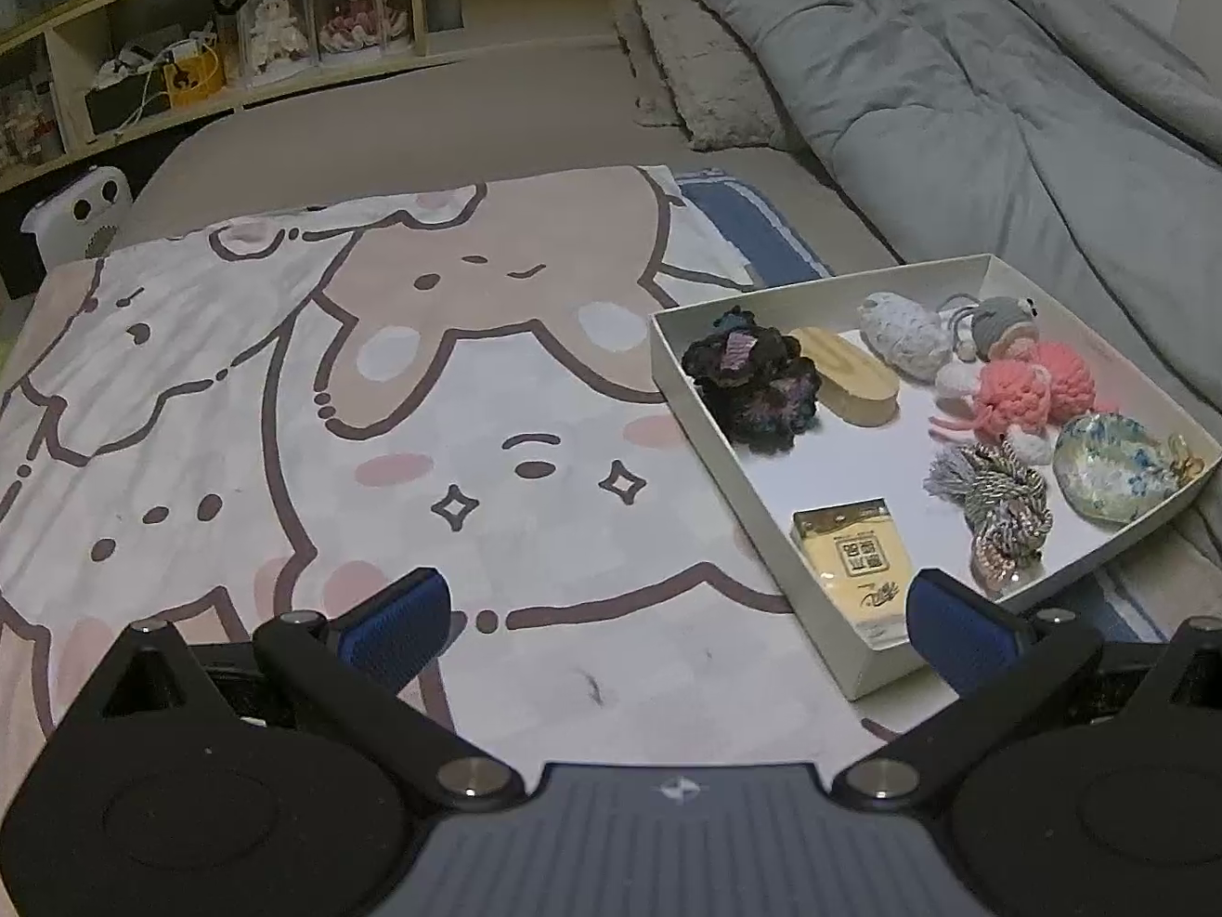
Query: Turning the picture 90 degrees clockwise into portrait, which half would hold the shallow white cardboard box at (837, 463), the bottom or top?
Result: Bottom
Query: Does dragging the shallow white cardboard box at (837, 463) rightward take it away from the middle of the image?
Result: Yes
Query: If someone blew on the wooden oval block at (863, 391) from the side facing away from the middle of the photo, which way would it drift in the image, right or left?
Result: Left
